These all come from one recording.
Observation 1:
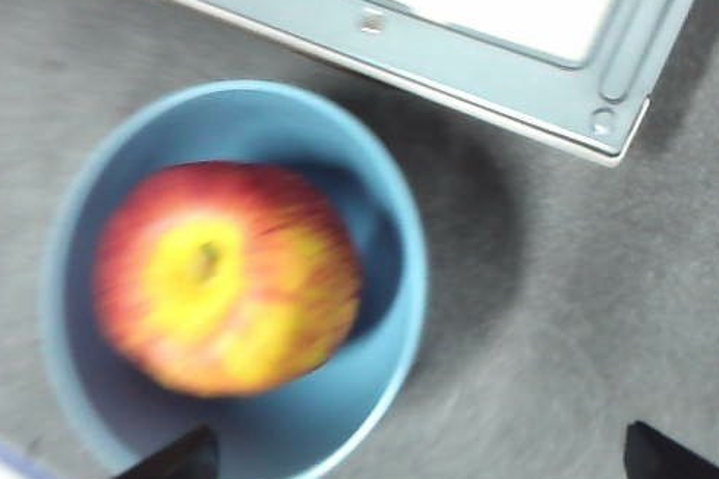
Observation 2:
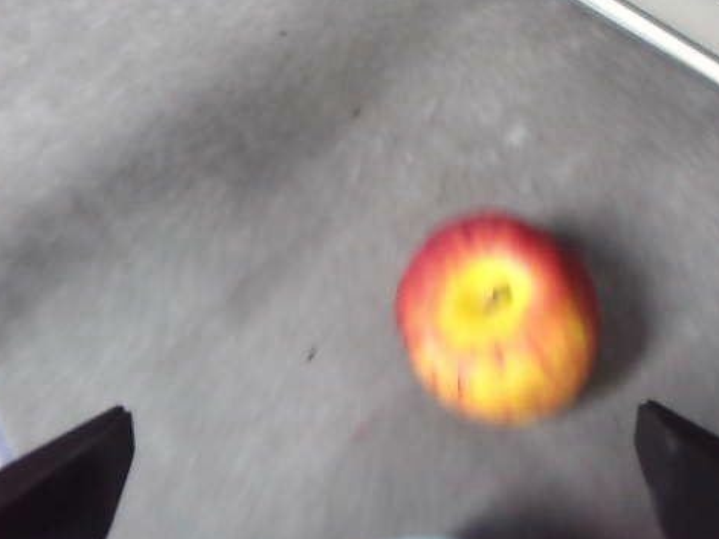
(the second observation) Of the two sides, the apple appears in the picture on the right.
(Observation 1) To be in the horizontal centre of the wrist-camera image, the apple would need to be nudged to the right.
